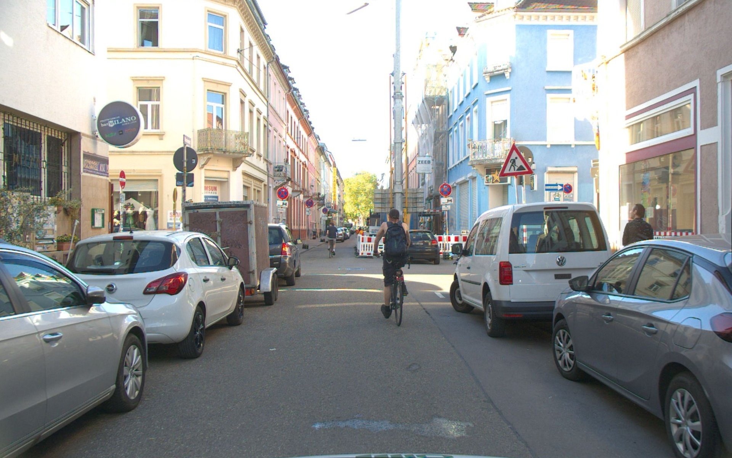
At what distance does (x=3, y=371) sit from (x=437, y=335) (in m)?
6.19

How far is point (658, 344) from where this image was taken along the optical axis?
4.38 meters

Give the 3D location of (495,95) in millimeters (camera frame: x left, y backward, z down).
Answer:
(-5920, -29418, -5875)

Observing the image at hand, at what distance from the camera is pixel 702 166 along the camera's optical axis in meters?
10.6

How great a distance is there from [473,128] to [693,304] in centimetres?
2890

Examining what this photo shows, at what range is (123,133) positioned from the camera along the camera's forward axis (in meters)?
13.7

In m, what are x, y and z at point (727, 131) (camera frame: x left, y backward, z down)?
(-5.76, -9.97, -1.45)

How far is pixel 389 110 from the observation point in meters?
37.9

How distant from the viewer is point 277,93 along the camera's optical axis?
44122 mm

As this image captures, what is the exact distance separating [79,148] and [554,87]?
71.6 ft

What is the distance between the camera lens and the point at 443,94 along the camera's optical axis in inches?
1588

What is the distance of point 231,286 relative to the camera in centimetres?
898

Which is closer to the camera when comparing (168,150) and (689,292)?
(689,292)

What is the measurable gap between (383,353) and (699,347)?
163 inches

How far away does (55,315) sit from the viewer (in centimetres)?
398

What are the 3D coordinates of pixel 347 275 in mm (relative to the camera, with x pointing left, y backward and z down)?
(771, -19092, 1481)

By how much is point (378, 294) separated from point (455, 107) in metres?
26.8

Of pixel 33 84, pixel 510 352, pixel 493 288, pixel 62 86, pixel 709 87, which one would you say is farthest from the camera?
pixel 62 86

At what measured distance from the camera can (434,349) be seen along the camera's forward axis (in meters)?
7.79

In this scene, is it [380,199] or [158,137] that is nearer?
[158,137]

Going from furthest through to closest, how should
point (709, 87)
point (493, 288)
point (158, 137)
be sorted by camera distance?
point (158, 137)
point (709, 87)
point (493, 288)

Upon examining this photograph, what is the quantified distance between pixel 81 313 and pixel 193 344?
284cm

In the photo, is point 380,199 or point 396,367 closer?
point 396,367
